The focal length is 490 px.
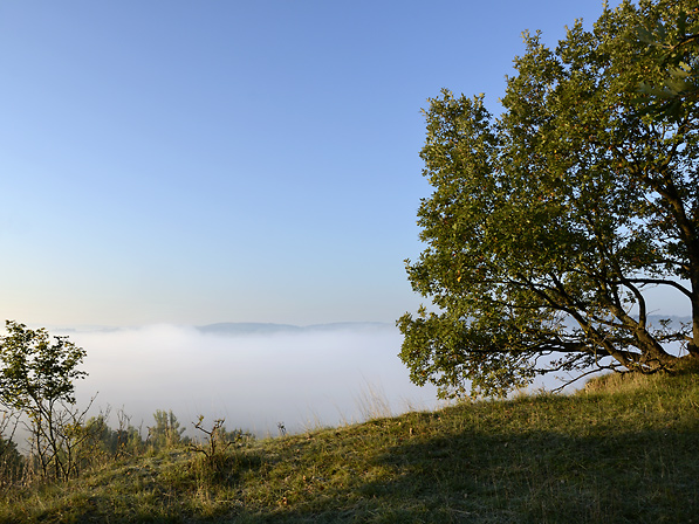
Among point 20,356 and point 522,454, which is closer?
point 522,454

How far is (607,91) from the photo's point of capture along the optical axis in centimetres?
1337

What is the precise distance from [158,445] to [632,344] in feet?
48.3

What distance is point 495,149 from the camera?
15398 millimetres

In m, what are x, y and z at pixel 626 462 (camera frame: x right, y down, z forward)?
(5.06, 3.67, 9.05)

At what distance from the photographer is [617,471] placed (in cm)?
872

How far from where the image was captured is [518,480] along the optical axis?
8656 mm

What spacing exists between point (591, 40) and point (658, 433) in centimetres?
1248

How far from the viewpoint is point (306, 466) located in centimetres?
1034

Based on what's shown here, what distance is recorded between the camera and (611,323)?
14.8 meters

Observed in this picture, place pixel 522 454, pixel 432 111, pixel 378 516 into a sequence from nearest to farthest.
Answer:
1. pixel 378 516
2. pixel 522 454
3. pixel 432 111

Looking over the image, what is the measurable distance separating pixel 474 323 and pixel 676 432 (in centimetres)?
536

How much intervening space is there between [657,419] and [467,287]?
536cm

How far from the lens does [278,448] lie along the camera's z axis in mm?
11893

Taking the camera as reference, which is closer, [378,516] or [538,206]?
[378,516]

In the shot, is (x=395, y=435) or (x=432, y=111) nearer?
(x=395, y=435)

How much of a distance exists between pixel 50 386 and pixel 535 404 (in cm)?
1449

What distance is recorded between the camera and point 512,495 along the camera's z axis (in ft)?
26.7

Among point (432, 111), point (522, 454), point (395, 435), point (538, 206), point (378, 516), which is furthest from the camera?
point (432, 111)

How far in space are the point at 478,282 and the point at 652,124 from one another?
20.7 feet

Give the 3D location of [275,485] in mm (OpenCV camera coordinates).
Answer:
(-1436, 4363, 9485)

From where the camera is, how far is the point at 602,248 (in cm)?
1405

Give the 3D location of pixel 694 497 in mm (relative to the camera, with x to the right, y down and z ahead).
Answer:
(5258, 3594, 7571)
